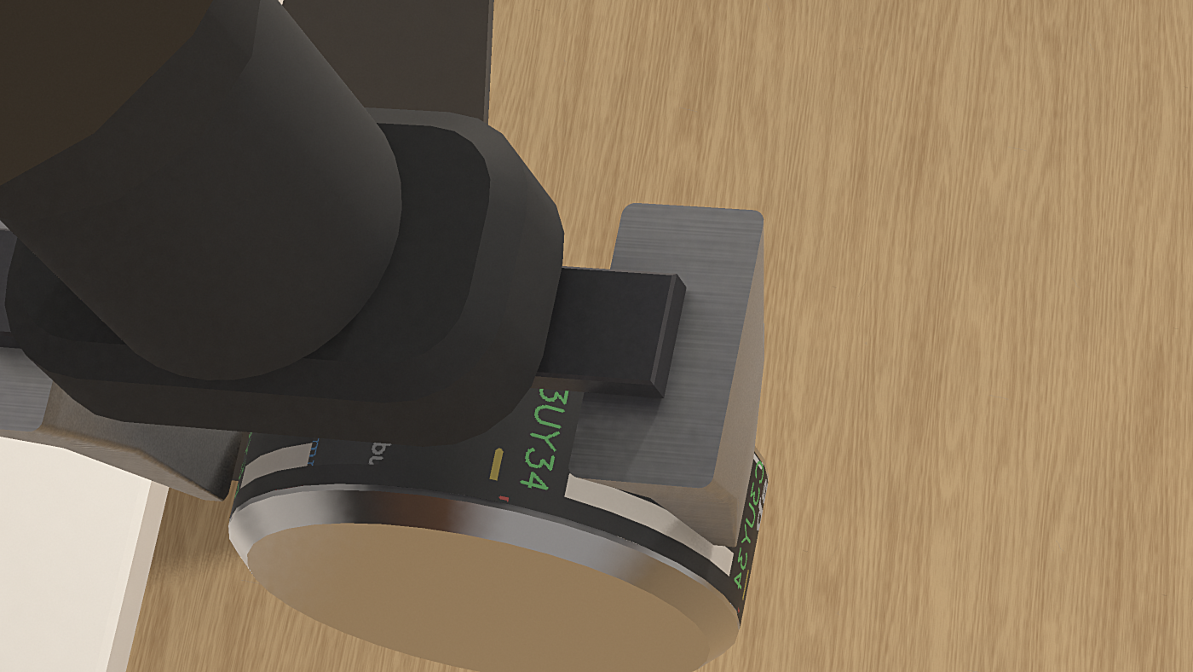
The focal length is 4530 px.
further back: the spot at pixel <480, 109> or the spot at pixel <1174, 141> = spot at pixel <1174, 141>
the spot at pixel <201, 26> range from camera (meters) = 0.6
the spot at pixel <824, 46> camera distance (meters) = 2.2
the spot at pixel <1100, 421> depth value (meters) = 2.1
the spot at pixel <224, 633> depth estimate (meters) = 2.0
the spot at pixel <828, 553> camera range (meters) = 2.0
